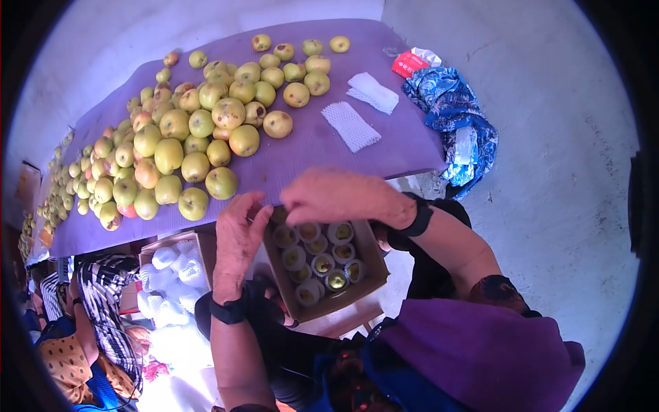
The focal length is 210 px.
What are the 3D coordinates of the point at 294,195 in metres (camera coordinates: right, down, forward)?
(-0.036, -0.011, 0.266)

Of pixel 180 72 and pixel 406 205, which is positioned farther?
pixel 180 72

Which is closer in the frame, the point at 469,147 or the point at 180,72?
the point at 469,147

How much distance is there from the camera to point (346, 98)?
0.474 m

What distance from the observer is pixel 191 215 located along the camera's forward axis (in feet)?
1.110

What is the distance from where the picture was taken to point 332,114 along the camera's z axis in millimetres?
437

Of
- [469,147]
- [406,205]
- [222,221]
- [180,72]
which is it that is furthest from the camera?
[180,72]

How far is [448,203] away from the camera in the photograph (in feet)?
1.179

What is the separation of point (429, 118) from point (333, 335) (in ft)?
2.499

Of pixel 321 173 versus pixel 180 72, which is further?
pixel 180 72

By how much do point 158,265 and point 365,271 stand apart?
2.212ft

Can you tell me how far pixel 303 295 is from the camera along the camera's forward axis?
62.4 centimetres

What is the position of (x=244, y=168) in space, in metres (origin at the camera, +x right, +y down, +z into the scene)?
(-0.162, -0.074, 0.410)

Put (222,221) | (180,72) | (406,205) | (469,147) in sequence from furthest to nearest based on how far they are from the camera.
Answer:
(180,72) > (469,147) > (222,221) > (406,205)

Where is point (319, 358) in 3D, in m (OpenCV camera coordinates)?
(-0.008, 0.294, 0.321)

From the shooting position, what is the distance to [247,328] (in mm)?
270

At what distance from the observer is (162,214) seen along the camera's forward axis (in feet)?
1.210

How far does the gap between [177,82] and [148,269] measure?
2.114 feet

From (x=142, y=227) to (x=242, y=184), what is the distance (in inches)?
11.32

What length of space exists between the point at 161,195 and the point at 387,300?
793 mm

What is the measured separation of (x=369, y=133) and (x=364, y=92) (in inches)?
4.97

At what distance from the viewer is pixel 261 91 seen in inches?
16.37

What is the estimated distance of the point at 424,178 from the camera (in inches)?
32.57
